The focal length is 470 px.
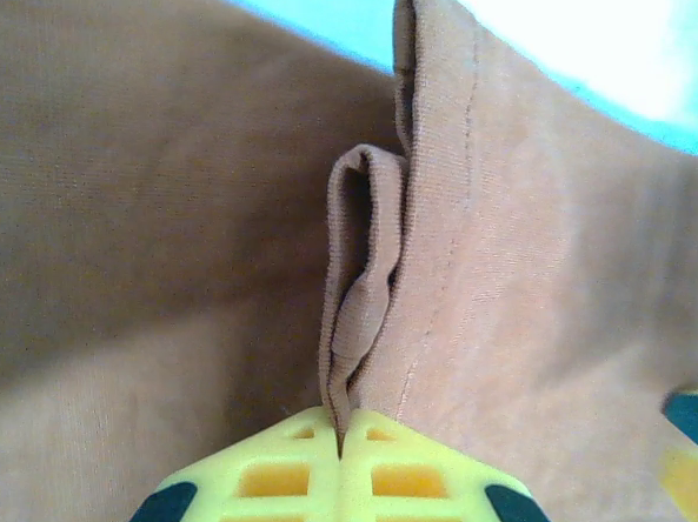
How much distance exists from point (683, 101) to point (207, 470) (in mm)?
307

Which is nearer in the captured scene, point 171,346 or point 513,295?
point 171,346

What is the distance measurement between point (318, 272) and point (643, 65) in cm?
20.9

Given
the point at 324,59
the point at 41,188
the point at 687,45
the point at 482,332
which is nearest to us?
the point at 41,188

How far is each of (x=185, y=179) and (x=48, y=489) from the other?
83mm

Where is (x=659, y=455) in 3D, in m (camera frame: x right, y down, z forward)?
(0.165, 0.103, 0.246)

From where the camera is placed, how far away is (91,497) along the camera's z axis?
0.112 m

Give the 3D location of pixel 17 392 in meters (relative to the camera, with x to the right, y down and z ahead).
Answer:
(-0.078, 0.031, 0.105)

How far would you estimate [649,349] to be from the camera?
0.784 ft

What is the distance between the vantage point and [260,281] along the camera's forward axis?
0.433 feet

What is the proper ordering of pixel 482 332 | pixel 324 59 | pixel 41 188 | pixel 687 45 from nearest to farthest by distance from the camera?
1. pixel 41 188
2. pixel 324 59
3. pixel 482 332
4. pixel 687 45

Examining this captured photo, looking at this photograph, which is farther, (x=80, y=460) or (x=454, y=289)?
(x=454, y=289)

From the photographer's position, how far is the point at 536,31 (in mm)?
189

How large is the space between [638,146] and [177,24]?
20.8 centimetres

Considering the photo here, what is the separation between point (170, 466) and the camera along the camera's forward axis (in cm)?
12.1

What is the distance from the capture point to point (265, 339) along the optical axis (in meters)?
0.133

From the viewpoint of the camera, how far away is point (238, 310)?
0.425 ft

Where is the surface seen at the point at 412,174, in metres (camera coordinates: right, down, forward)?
(0.012, -0.017, 0.089)

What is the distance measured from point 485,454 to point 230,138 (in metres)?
0.154

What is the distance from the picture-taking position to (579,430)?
8.69 inches

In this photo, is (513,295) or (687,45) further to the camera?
(687,45)

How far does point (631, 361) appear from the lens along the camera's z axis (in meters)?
0.234

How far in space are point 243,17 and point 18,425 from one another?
0.382 feet
